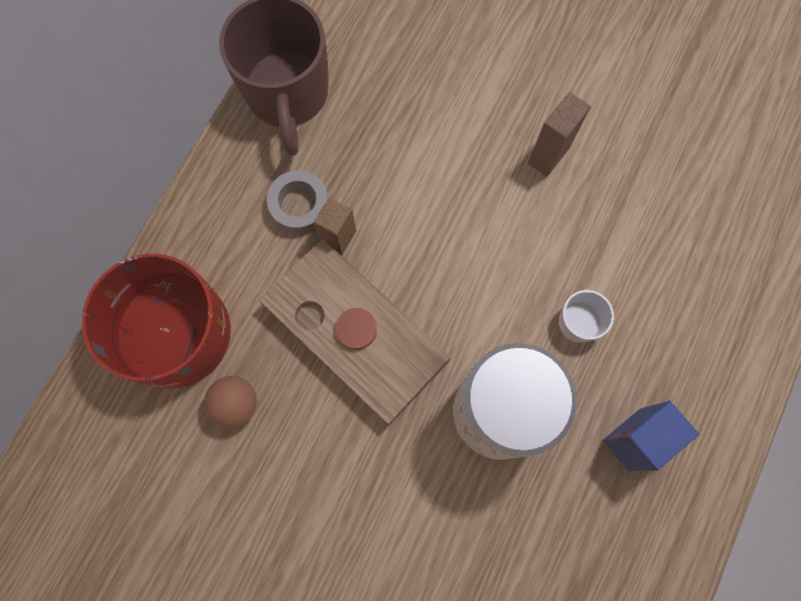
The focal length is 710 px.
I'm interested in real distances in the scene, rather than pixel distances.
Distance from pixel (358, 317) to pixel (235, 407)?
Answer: around 11.5 cm
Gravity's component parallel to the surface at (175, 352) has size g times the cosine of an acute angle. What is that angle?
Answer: around 90 degrees
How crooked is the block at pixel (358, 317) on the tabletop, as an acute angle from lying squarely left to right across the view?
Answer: around 43 degrees
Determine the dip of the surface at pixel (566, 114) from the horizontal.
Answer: around 0 degrees
